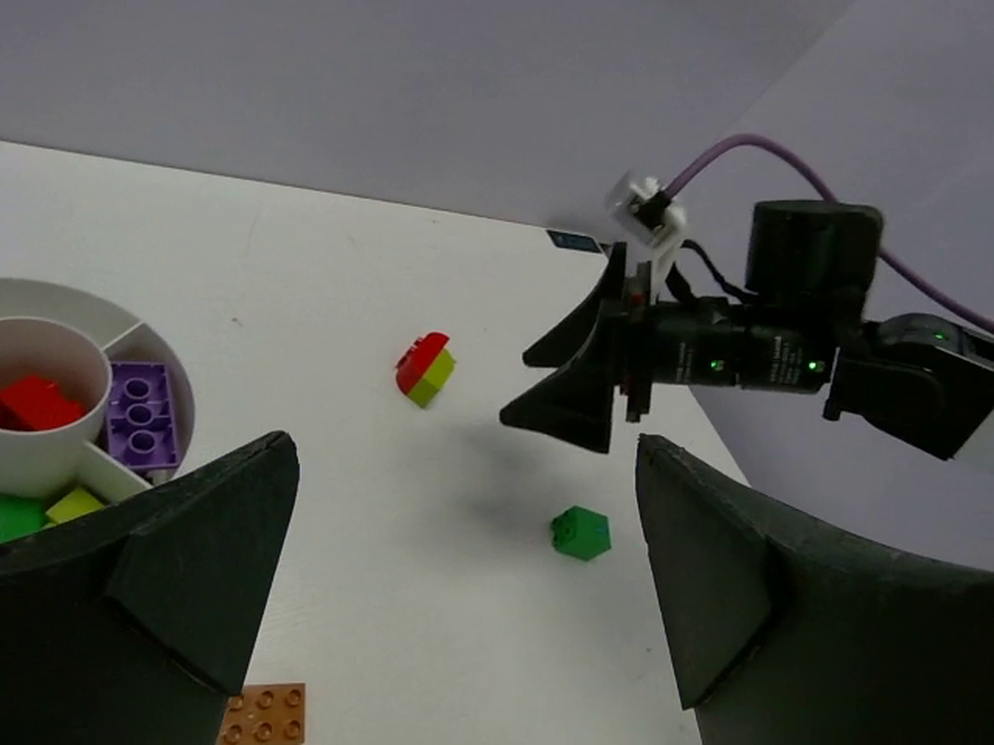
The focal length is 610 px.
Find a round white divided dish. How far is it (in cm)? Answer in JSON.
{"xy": [67, 337], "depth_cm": 28.6}
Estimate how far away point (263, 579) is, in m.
0.128
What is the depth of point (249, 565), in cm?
12.0
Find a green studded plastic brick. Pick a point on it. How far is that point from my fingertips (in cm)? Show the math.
Where the fingertips would meet: at (463, 447), depth ≈ 14.9 cm
Green studded plastic brick: at (581, 531), depth ≈ 52.6 cm
Forward = object depth - fingertip depth = 52.6 - 14.9 = 37.7 cm
Right of the fingertips ≈ 8.8 cm
Down from the fingertips ≈ 11.6 cm
Distance = √(forward² + right² + down²) = √(37.7² + 8.8² + 11.6²) = 40.4 cm
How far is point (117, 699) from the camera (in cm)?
7.9
